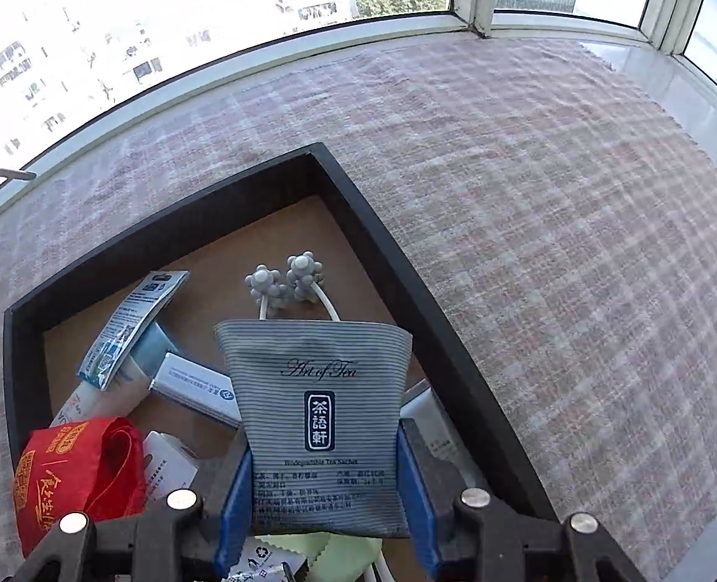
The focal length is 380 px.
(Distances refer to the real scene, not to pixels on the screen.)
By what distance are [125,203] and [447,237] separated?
0.318 meters

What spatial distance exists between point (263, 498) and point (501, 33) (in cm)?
71.3

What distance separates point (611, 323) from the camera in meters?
0.258

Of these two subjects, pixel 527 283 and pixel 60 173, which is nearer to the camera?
pixel 527 283

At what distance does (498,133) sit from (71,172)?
20.52 inches

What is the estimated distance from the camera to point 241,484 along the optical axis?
3.13 inches

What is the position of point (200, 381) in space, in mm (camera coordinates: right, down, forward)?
(-79, 44, 174)

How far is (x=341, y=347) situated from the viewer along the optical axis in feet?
0.369

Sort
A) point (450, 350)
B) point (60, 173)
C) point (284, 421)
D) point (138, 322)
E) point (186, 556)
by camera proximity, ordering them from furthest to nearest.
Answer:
1. point (60, 173)
2. point (138, 322)
3. point (450, 350)
4. point (284, 421)
5. point (186, 556)

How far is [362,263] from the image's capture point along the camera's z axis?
0.281 m

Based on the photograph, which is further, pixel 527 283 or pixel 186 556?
pixel 527 283

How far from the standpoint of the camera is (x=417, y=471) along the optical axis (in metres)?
0.086

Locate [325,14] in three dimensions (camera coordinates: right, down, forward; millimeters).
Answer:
(-37, -403, 441)

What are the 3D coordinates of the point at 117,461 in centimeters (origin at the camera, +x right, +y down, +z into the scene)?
(-13.4, 9.4, 16.5)

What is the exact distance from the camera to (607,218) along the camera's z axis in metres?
0.310

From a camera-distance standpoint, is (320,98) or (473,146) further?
(320,98)

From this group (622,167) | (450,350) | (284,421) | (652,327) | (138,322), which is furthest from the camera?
(622,167)

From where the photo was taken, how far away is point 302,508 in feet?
0.306

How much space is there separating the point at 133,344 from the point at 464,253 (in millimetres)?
252

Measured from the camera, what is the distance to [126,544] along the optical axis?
0.055 meters

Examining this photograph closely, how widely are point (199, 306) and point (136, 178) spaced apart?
0.659ft

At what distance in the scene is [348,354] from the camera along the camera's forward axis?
0.112m

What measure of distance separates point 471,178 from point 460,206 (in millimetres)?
39
